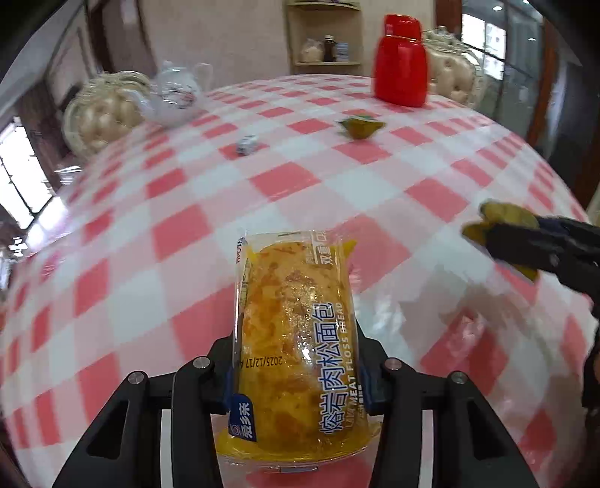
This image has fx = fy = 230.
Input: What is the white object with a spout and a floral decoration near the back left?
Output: A teapot
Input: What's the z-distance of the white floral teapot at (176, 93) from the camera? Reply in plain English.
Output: Its depth is about 13.4 in.
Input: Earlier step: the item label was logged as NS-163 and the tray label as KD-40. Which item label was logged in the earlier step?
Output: The item label was logged as NS-163.
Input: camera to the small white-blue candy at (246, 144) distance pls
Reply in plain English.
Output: I'd say 9.9 in.
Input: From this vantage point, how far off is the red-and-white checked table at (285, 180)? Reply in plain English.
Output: Somewhere near 8.5 in.
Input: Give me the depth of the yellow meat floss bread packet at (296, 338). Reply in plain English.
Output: It's 3.3 in away.
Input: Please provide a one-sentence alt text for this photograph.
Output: A black gripper holds a packaged yellow bread above a checked tablecloth.
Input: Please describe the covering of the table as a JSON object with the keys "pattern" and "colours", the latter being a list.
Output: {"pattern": "checked", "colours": ["red", "white"]}
